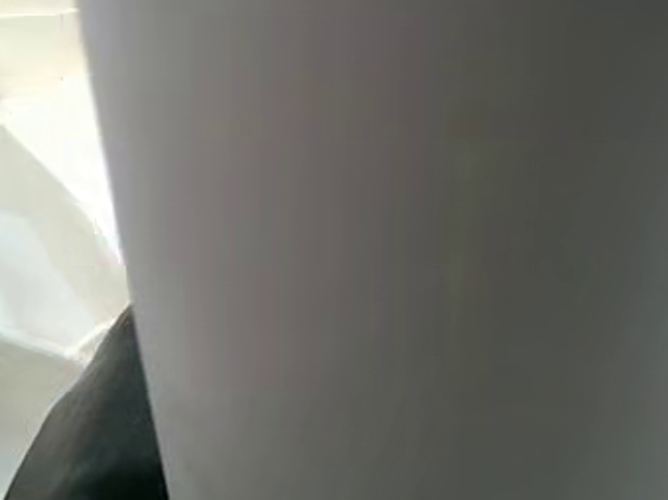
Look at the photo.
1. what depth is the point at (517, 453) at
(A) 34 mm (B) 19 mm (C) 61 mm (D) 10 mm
(C) 61 mm
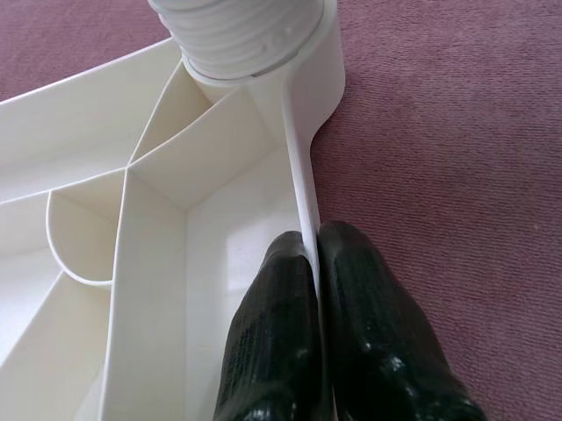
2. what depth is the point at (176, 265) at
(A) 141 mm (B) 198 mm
(A) 141 mm
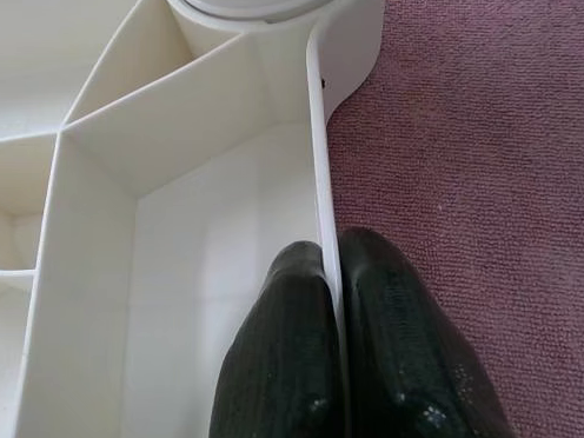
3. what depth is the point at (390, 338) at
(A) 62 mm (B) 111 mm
(A) 62 mm
